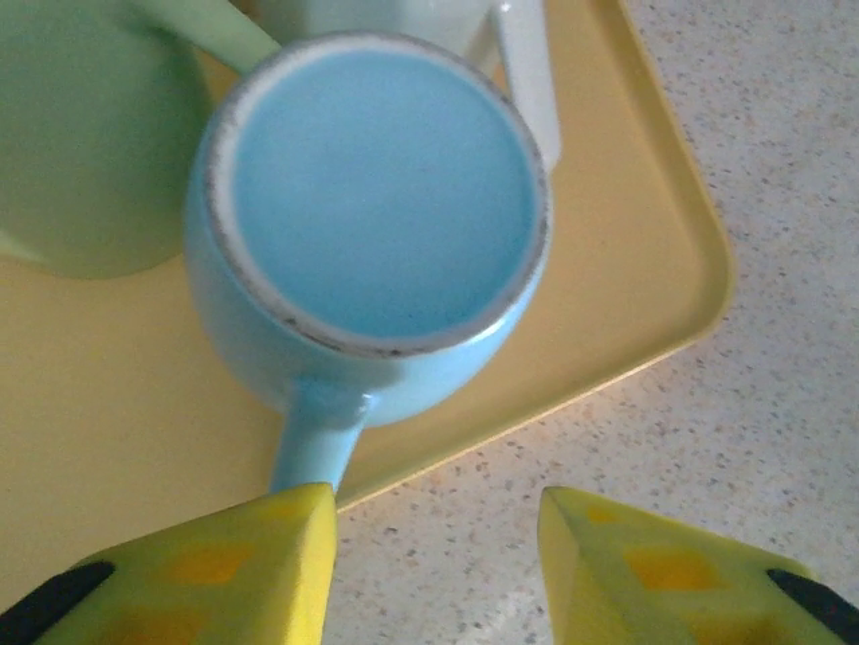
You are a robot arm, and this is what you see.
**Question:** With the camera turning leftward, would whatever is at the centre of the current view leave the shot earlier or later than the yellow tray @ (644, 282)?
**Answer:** later

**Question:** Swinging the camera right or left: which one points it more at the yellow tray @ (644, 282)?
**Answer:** right

